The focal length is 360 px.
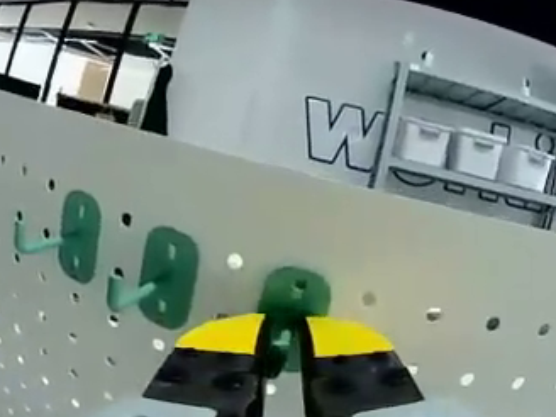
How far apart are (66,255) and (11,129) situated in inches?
3.21

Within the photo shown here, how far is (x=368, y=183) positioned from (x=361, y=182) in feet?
0.169

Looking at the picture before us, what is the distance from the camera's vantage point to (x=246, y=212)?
0.429 feet

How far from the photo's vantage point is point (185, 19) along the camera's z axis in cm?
252.6

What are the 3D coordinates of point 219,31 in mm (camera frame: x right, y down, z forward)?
(-458, -1352, 2493)

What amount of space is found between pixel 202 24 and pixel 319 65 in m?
0.989

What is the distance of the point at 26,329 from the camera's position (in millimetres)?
172

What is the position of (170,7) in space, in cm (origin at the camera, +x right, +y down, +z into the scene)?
(-115.0, -206.7, 320.3)

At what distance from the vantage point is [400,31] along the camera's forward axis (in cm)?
239.6

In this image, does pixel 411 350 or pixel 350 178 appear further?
pixel 350 178

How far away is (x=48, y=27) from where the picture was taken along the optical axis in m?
3.475

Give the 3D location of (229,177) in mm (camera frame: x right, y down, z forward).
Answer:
(-18, -11, 131)

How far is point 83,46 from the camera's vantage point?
3420 millimetres

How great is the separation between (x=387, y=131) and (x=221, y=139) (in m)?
1.223

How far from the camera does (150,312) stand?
0.146 m

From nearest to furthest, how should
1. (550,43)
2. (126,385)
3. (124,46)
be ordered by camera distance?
(126,385), (550,43), (124,46)

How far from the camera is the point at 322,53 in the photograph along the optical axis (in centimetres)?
252.5

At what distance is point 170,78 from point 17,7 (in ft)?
11.997

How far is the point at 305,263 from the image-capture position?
5.03 inches

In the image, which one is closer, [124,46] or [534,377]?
[534,377]

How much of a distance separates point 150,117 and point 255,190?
255.6 centimetres

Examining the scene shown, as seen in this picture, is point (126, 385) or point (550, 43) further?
point (550, 43)

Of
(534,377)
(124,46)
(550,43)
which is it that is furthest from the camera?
(124,46)
